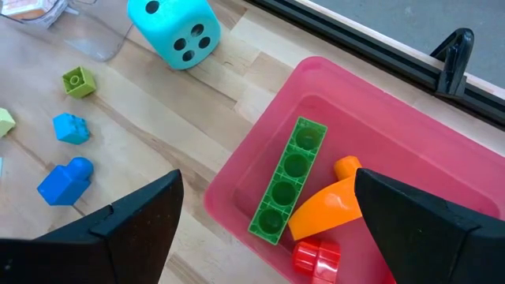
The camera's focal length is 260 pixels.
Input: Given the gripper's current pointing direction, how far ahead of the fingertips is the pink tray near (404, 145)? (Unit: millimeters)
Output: 167 mm
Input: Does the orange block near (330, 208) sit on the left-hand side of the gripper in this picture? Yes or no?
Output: No
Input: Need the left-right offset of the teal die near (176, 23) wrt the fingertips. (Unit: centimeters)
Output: Left 9.1 cm
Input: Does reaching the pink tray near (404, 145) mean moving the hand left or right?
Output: Right
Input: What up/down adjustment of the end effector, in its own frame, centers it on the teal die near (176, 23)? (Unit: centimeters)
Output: Up 7.8 cm
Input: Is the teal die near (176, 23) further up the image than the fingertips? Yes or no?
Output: Yes
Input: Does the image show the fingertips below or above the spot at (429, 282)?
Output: Above
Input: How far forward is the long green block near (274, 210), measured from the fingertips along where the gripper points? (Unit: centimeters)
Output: 11.6 cm
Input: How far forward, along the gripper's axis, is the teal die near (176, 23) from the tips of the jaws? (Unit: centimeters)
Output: 20.4 cm
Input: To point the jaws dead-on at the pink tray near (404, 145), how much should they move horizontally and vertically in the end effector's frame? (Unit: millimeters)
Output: Right 159 mm; down 48 mm
